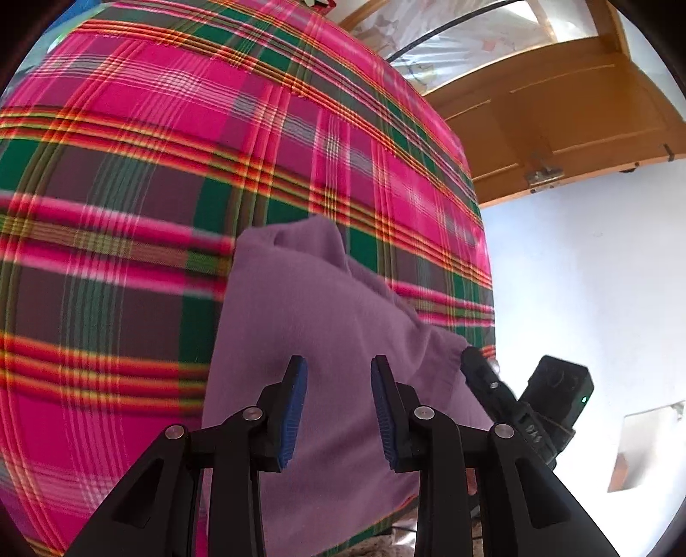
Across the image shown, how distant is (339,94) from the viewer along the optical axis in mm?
299

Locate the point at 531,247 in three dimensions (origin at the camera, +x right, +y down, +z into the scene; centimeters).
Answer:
(101.6, -25.7, 114.5)

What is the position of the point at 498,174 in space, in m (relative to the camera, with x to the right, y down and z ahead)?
(0.806, -0.618, 1.084)

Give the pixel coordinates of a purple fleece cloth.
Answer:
(322,300)

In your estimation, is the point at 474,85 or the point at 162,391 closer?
the point at 162,391

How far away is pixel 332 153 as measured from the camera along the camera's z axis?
0.885ft

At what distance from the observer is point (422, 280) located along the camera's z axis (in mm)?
349

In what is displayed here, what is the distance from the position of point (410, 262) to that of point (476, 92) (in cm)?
178.8

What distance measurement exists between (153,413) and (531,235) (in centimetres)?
157.8

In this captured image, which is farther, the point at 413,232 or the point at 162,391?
the point at 413,232

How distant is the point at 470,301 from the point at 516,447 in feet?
1.432

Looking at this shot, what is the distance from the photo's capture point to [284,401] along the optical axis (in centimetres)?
10.0

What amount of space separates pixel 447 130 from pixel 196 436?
2.702ft

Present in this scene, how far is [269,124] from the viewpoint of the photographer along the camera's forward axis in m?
0.216

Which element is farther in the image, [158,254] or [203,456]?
[158,254]

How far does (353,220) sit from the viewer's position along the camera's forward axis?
0.275 metres

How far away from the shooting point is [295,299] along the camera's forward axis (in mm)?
170

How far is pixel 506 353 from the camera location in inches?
47.84
